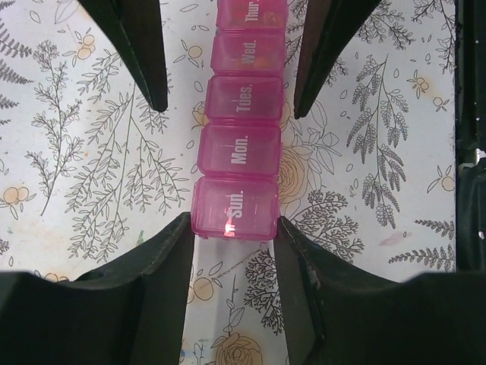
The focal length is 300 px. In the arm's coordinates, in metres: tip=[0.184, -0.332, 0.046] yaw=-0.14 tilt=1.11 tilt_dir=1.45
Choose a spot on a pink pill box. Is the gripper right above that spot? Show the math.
Pink pill box: pixel (238, 209)
Spot straight below the gripper: (234, 221)
Error right in the image ~ 0.003 m
Error up in the image ~ 0.003 m
Image right, in the arm's axes = (cos(yaw), sin(yaw)) = (cos(-0.14), sin(-0.14)) = (0.990, -0.140)
Image up, in the arm's axes = (-sin(yaw), cos(yaw)) = (0.140, 0.990)
Move = error right * image right + error up * image up = 0.003 * (0.990, -0.140) + 0.003 * (0.140, 0.990) = (0.003, 0.003) m
Target = tip + move = (0.184, -0.332) + (0.003, 0.003) = (0.187, -0.329) m
Length of the move = sqrt(0.003**2 + 0.003**2) = 0.004 m
Lined up (within 0.02 m)? 0.004 < 0.02, so yes
